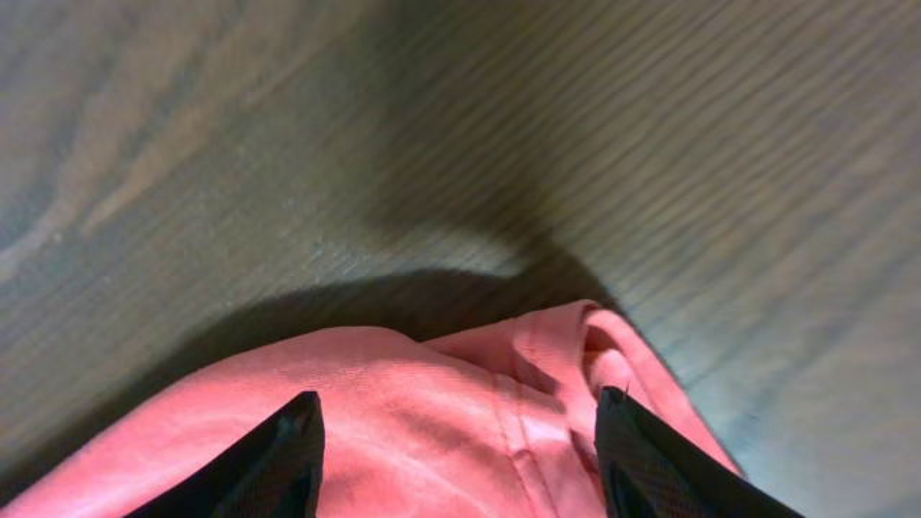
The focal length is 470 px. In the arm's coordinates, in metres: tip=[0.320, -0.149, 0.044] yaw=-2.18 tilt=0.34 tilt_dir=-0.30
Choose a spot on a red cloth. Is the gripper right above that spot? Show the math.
Red cloth: pixel (458, 412)
Spot straight below the gripper: (474, 353)
Error right in the picture ≈ -0.004 m
Error up in the picture ≈ -0.017 m
Picture right, in the arm's axes = (cos(yaw), sin(yaw)) = (cos(-2.18), sin(-2.18)) = (-0.572, -0.820)
Picture up, in the arm's axes = (-sin(yaw), cos(yaw)) = (0.820, -0.572)
Move = error right × picture right + error up × picture up = -0.004 × (-0.572, -0.820) + (-0.017) × (0.820, -0.572) = (-0.012, 0.013) m
New position = tip + move = (0.320, -0.149) + (-0.012, 0.013) = (0.308, -0.136) m
Length of the move = √((-0.012)² + 0.013²) = 0.018 m
Lined up (within 0.02 m)? 0.018 < 0.02, so yes
